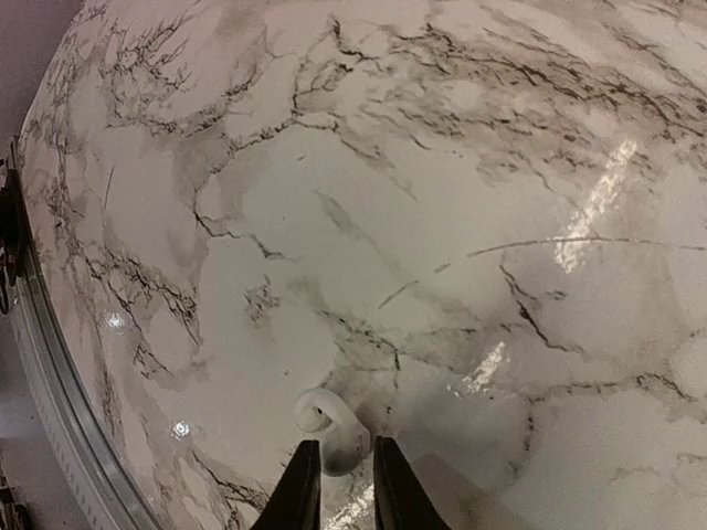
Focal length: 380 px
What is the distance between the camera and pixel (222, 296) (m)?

0.142 meters.

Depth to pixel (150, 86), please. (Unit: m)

0.194 meters.

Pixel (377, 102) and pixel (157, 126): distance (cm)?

13.2 centimeters.

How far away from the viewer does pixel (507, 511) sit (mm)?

85 millimeters.

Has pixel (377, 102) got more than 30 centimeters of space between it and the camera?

No.

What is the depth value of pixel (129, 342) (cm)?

17.5 centimeters.

